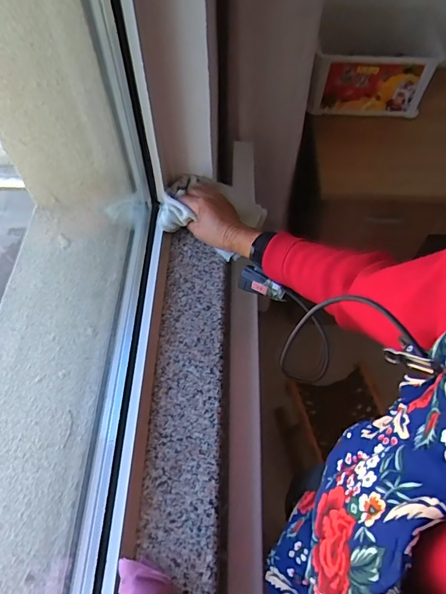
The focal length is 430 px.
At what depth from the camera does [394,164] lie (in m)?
1.046

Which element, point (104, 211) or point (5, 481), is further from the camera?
point (104, 211)

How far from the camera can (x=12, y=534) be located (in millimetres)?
499

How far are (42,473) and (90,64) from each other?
51.2cm

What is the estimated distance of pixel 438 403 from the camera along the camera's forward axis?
0.849 feet

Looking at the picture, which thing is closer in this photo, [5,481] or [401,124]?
[5,481]

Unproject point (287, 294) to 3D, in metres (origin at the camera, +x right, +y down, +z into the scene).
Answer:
(0.089, -0.004, 0.590)

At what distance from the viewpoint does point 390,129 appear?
109.7 centimetres

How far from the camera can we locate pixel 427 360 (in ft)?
1.000

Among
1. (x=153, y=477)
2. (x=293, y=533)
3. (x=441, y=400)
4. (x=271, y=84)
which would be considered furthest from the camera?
(x=271, y=84)

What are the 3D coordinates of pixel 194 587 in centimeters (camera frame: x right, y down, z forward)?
(-2.9, 30.1, 44.7)

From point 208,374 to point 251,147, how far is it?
23.36 inches

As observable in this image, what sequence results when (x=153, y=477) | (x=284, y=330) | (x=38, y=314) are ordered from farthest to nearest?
1. (x=284, y=330)
2. (x=38, y=314)
3. (x=153, y=477)

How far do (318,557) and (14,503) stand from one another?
1.262ft

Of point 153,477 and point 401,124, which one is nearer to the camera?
point 153,477

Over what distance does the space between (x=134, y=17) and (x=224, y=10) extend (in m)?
0.361

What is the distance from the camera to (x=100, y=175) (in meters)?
0.701

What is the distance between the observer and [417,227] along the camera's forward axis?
1150 millimetres

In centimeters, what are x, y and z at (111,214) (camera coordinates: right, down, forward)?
(-18.1, -13.4, 69.3)

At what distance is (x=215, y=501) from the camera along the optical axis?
48.9 centimetres

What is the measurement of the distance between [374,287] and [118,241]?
1.406ft

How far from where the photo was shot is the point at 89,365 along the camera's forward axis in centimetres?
59.7

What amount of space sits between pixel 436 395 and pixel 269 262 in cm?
31.6
